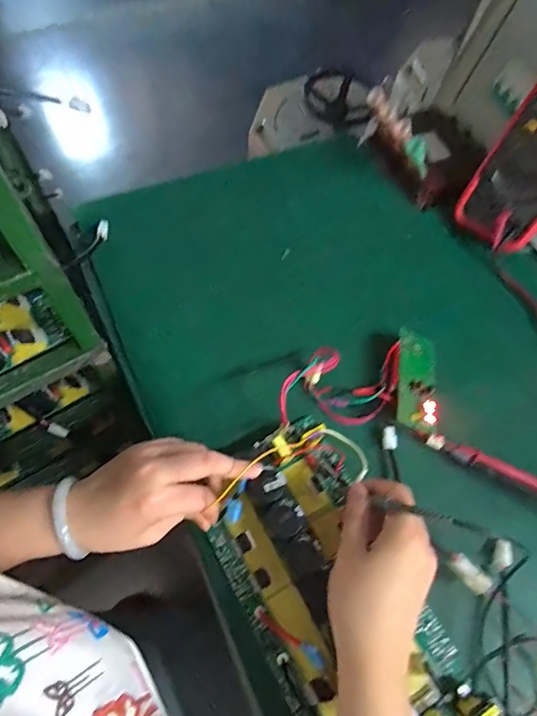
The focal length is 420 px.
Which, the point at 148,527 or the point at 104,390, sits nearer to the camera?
the point at 148,527

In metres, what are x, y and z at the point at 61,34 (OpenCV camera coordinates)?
(-1.048, -1.634, 2.237)

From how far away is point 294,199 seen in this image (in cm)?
54.8

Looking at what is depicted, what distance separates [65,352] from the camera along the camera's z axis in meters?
0.416

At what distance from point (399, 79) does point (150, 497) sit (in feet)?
3.618

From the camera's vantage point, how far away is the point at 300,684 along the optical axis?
32.2 centimetres

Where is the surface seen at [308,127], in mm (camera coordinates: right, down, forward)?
(78, -456, 864)

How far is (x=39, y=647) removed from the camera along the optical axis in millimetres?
246

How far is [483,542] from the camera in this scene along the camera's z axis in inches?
14.99

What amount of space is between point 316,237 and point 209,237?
131 millimetres

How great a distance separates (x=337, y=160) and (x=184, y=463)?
0.466 meters

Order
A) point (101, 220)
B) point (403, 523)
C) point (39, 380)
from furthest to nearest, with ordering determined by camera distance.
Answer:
1. point (101, 220)
2. point (39, 380)
3. point (403, 523)

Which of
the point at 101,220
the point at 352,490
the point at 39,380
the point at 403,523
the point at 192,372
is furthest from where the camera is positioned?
the point at 101,220

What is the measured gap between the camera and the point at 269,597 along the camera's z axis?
1.166ft

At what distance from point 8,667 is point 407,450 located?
34.7cm

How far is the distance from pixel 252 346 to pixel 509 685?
37.5 centimetres

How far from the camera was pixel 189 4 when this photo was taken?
2.316 meters

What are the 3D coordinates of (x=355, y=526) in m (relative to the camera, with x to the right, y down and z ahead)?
(0.065, 0.125, 0.309)

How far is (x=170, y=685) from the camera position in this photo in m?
0.546

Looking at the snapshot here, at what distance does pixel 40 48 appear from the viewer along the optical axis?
7.303ft

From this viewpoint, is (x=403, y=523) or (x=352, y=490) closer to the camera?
(x=403, y=523)

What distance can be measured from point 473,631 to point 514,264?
41.5 centimetres

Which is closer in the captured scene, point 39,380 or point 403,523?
point 403,523
